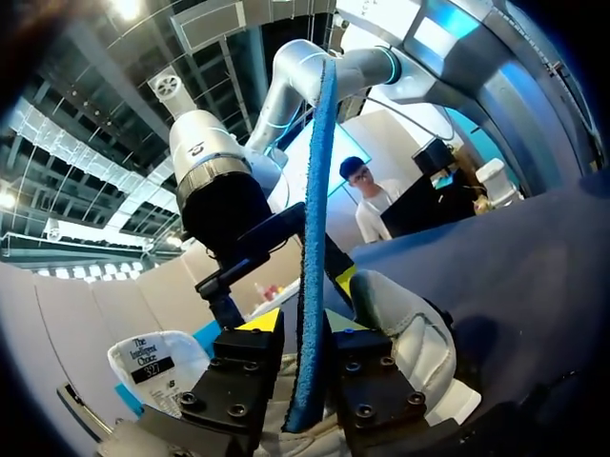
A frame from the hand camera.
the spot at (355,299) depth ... 0.11 m
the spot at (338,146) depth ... 1.68 m
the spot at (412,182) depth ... 2.20 m
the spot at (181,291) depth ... 2.15 m
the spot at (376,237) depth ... 1.40 m
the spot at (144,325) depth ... 1.57 m
